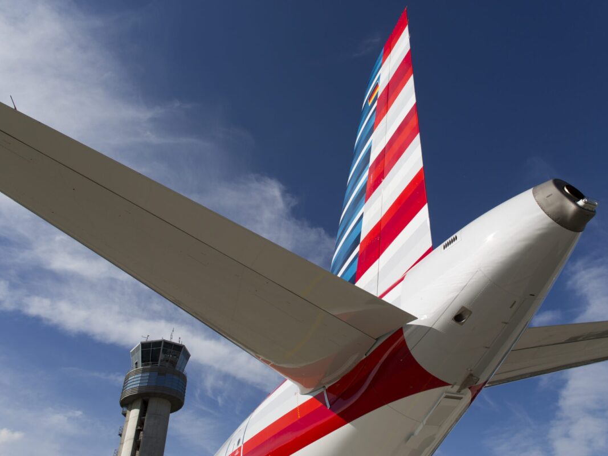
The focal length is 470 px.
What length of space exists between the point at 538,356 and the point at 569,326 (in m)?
0.54

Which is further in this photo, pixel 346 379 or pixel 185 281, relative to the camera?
pixel 346 379

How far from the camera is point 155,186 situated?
3034mm

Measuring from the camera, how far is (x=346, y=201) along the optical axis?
27.9 feet

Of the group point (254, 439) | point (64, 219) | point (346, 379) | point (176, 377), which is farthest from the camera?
point (176, 377)

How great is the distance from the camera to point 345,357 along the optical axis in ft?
13.3

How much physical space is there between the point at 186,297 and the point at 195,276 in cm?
26

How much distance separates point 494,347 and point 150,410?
5939 cm

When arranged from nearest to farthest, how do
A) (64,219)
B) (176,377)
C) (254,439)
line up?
(64,219), (254,439), (176,377)

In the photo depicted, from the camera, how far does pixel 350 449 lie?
389cm

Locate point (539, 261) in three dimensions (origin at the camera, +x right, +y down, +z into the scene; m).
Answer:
(1.76, 0.25, 3.47)

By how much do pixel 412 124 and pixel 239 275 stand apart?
4379 mm

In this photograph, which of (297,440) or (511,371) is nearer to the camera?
(297,440)

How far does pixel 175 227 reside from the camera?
3.17 meters

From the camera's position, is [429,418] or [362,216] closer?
[429,418]

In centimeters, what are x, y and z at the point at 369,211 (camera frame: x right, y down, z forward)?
(99, -24, 705)

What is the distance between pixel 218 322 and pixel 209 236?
86cm

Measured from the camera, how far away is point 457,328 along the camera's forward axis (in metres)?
3.65

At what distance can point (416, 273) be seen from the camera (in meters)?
4.34

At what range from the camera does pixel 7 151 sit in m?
2.89

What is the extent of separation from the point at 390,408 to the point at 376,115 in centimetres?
560

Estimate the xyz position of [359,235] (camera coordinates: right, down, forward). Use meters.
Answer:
(0.84, 0.12, 7.14)

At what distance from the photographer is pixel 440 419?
12.5 feet
